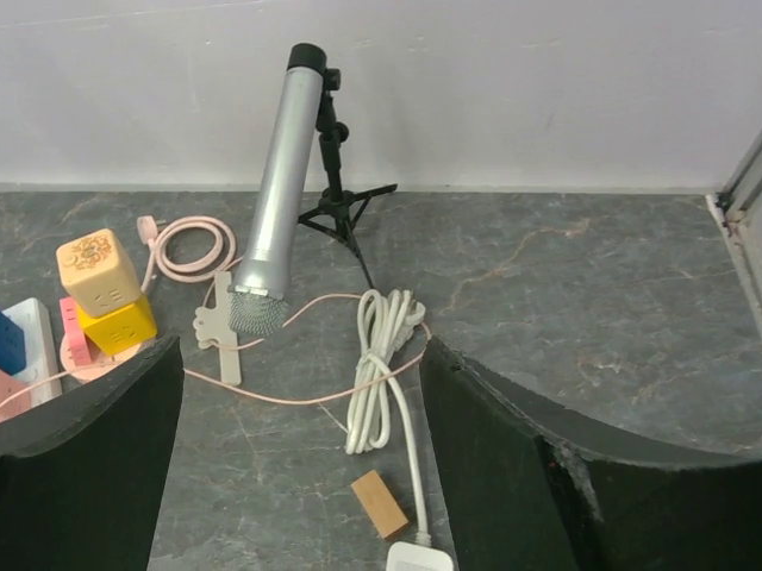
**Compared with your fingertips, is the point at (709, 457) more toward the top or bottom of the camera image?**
The point at (709, 457) is nearer the bottom of the camera image than the fingertips.

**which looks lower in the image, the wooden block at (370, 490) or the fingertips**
The wooden block at (370, 490) is lower in the image.

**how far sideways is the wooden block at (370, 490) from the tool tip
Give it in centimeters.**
Maybe 5.5 cm to the right.

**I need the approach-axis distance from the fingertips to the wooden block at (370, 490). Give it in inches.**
Roughly 2.3 in.

